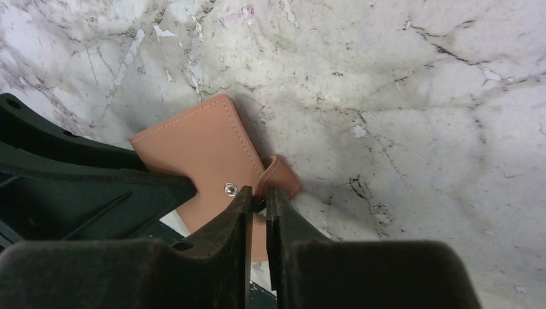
I want to know how far the spot at pixel [288, 28] is from the spot at pixel [88, 35]. (Unit: metres) Answer: 0.175 m
How far away from the viewer does the spot at pixel [7, 192] sit in metres? Answer: 0.135 m
Say how far the spot at pixel [448, 220] is from the spot at pixel [411, 60]. (Unit: metres) Answer: 0.070 m
How far is the spot at pixel [7, 192] to the spot at pixel [321, 121] in metres? Answer: 0.157 m
From the camera's viewpoint, is the spot at pixel [448, 220] closer in than the spot at pixel [88, 35]? Answer: Yes
Give me the depth of the spot at pixel [411, 60]. (Unit: metres) Answer: 0.104 m
